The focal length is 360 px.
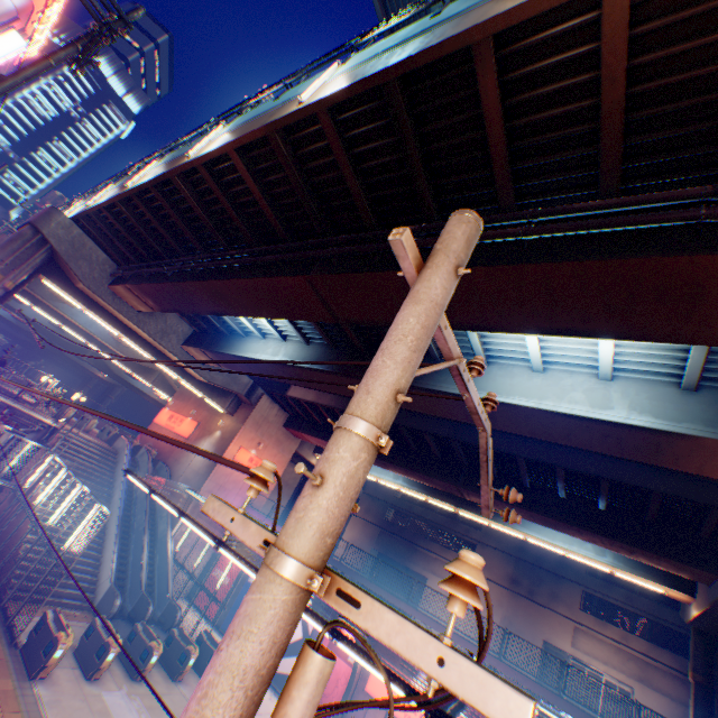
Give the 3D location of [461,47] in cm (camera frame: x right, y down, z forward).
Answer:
(166, -504, 581)

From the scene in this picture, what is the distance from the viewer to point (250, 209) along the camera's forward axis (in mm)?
11945

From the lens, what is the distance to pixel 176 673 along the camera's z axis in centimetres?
1608

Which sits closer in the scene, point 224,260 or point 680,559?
point 224,260

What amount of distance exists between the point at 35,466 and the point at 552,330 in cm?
2710

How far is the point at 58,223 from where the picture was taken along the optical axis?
731 inches

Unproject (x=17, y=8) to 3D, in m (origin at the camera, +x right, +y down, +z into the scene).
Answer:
(-30.75, -31.56, 32.31)

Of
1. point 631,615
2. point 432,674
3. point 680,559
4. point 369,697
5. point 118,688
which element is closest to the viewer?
point 432,674

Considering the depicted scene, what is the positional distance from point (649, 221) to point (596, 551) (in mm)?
22359

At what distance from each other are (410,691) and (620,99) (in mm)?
10427

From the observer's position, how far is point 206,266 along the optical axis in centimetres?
1405

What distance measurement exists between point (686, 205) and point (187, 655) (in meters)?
23.3

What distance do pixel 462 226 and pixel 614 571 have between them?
27000 mm

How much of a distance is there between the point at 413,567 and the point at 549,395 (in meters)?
36.3

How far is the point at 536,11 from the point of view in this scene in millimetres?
5102

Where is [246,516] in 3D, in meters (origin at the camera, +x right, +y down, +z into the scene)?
(-0.53, 0.74, 1.68)

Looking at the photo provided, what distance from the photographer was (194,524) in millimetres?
11336

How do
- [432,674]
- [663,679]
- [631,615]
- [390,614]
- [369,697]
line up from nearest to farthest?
1. [432,674]
2. [390,614]
3. [369,697]
4. [663,679]
5. [631,615]

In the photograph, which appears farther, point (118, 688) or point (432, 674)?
point (118, 688)

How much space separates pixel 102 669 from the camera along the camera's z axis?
13578 mm

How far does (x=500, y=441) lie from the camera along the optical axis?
18391 millimetres

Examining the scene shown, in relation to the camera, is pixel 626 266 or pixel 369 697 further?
pixel 369 697

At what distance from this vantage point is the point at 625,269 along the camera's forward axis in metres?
6.00
